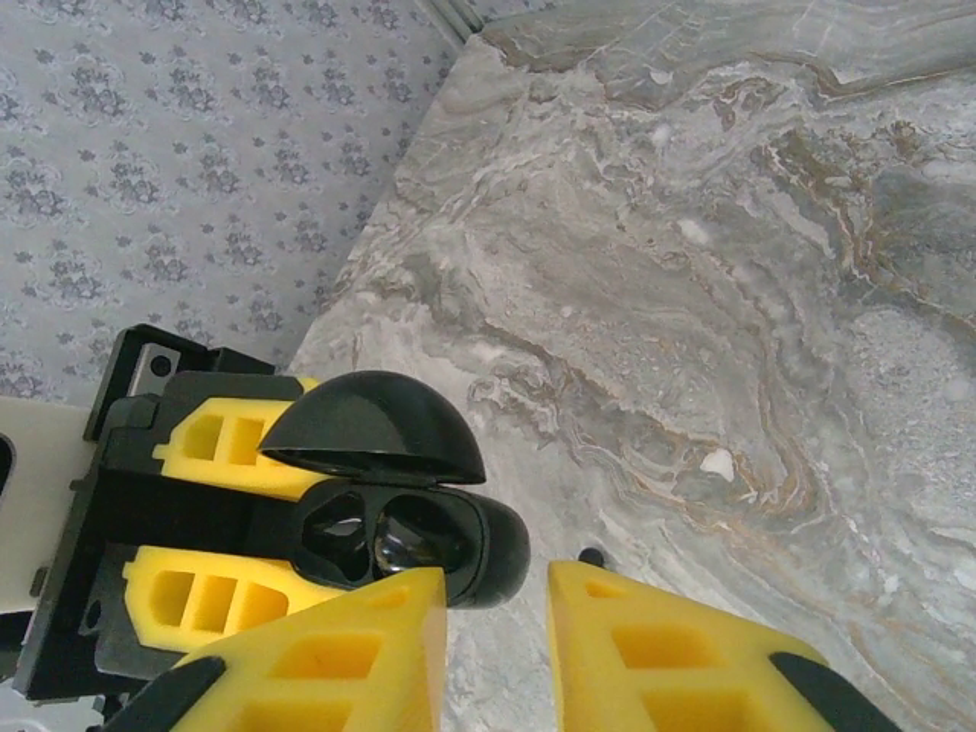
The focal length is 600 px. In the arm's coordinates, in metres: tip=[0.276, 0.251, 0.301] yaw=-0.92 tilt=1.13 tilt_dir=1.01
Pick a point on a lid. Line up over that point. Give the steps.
Lid: at (368, 426)
Going straight down, the gripper lands at: (843, 687)
Error right in the picture: about -0.010 m
Error up in the picture: about 0.024 m
Picture right, in the arm's axes = (cos(yaw), sin(yaw)) = (cos(-0.92), sin(-0.92)) = (0.606, -0.796)
Picture up, in the arm's axes = (-sin(yaw), cos(yaw)) = (0.796, 0.606)
Move = error right * picture right + error up * picture up = -0.010 * (0.606, -0.796) + 0.024 * (0.796, 0.606) = (0.013, 0.023) m
New position = tip + move = (0.276, 0.251) + (0.013, 0.023) = (0.289, 0.274) m
Distance to move = sqrt(0.013^2 + 0.023^2) = 0.026 m
Lined up before moving (within 0.02 m)? 0.026 >= 0.02, so no
